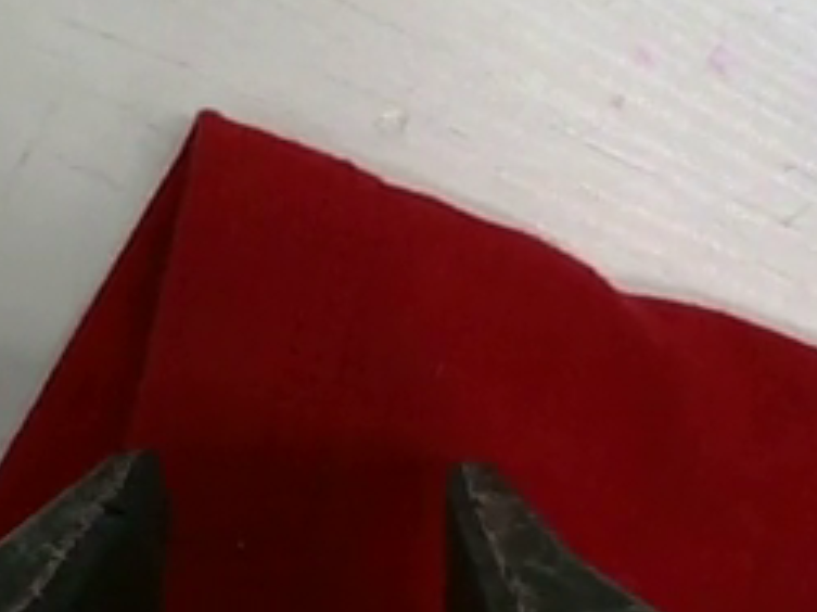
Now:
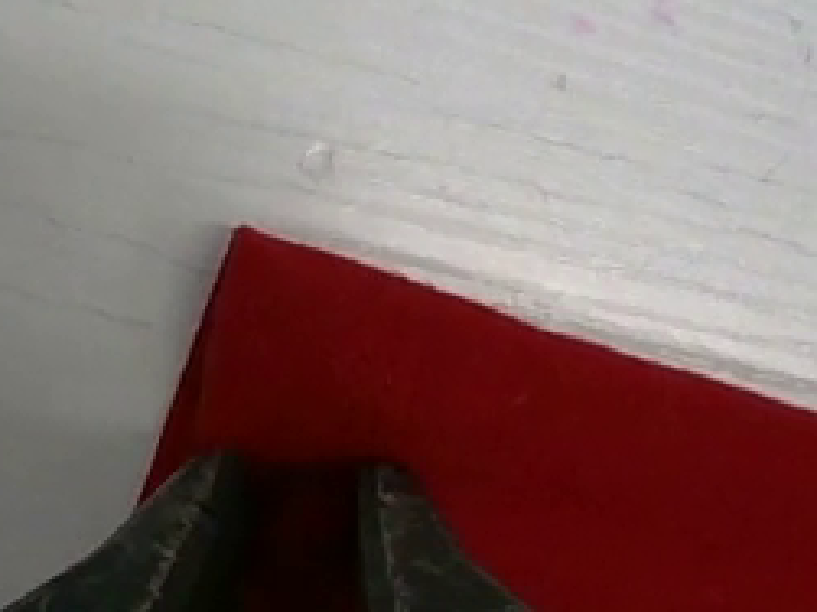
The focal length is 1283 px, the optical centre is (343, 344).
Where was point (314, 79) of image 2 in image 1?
[402, 53]
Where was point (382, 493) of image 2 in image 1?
moved
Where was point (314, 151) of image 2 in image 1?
[390, 114]
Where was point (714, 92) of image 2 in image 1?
[752, 138]
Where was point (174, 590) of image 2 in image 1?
on the gripper
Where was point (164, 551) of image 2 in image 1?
on the gripper
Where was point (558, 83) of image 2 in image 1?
[615, 101]
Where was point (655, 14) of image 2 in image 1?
[710, 61]
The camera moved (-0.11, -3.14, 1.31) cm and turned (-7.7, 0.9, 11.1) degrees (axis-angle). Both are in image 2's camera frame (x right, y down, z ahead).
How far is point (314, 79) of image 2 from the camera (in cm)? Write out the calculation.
In image 1: (402, 53)
Lens distortion: small
Without the rotation = (402, 53) rotated by (7.7, -0.9, -11.1) degrees = (307, -138)
Shift in y = -138 - 79 = -217 px
Pixels from centre = -138 - 344 = -482 px
Depth = (focal length · move down - pixels from centre · move ahead) / shift = (1283 · (-3.14) - (-482) · 1.31) / (-217) = (-4028.62 - (-631.42)) / (-217) = -3397.2 / (-217) = 15.7 cm
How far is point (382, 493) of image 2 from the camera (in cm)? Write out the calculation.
In image 1: it moved, so can't triangulate
Estimated depth ≈ 14.2 cm
